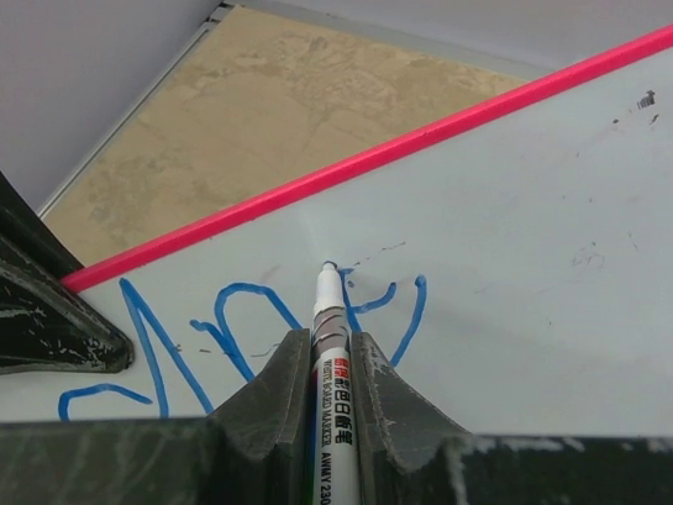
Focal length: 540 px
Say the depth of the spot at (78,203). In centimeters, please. 59.2 cm
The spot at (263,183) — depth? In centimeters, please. 53.3 cm
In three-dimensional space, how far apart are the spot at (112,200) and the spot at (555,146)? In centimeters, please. 50.8 cm
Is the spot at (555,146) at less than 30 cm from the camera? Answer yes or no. Yes
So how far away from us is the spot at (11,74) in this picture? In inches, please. 22.3 in
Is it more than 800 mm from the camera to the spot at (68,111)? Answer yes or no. No
